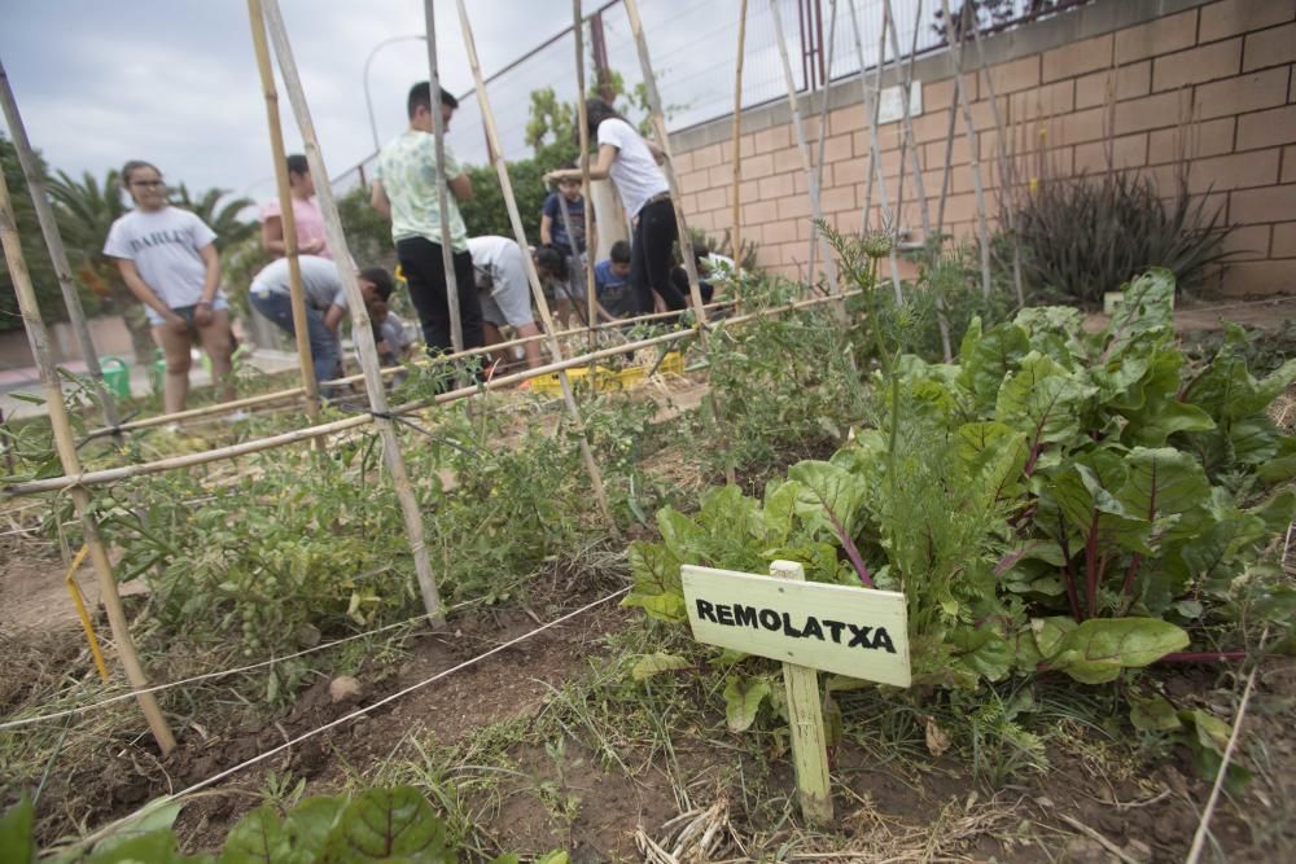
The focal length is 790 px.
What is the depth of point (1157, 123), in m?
4.358
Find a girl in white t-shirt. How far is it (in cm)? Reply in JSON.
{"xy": [174, 280], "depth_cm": 422.5}
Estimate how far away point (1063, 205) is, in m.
4.478
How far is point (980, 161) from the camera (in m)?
5.345
